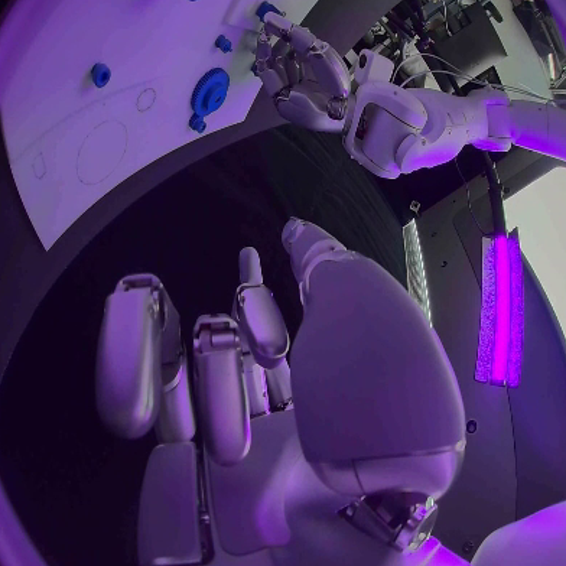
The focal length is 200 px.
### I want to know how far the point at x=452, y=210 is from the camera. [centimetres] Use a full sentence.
The point at x=452, y=210 is at a depth of 172.0 centimetres.

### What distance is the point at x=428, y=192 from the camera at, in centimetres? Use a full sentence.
The distance from the camera to the point at x=428, y=192 is 204.5 centimetres.

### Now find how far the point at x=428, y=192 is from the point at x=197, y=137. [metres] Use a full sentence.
In the real scene, the point at x=197, y=137 and the point at x=428, y=192 are separated by 2.834 metres, point to point.

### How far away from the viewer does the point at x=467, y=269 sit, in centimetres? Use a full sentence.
The estimated depth of the point at x=467, y=269 from the camera is 125.0 centimetres.

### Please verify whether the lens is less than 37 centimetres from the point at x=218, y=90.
Yes.

